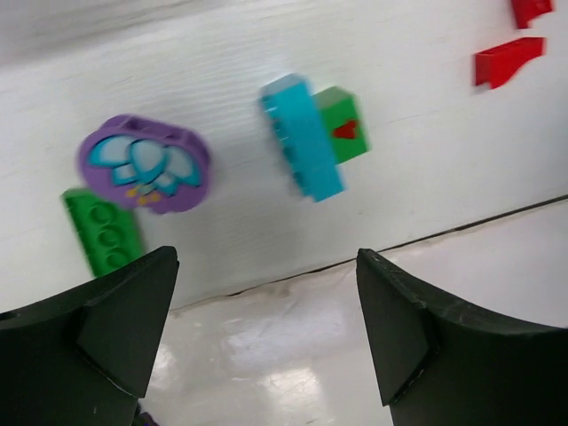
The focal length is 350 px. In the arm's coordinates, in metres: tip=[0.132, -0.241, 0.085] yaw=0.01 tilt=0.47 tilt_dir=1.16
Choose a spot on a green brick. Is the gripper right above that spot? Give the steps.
Green brick: at (335, 104)
Where the gripper would land: (244, 189)
Error right in the image ~ 0.044 m
Error up in the image ~ 0.055 m
Image right, in the arm's axes = (cos(yaw), sin(yaw)) = (cos(0.01), sin(0.01)) = (1.000, 0.010)
Image up, in the arm's axes = (-sin(yaw), cos(yaw)) = (-0.010, 1.000)
Move = error right * image right + error up * image up = 0.044 * (1.000, 0.010) + 0.055 * (-0.010, 1.000) = (0.043, 0.055) m
Target = tip + move = (0.132, -0.241) + (0.043, 0.055) = (0.175, -0.186) m
Length of the move = sqrt(0.043**2 + 0.055**2) = 0.070 m
Lined up (within 0.02 m)? 0.070 >= 0.02, so no
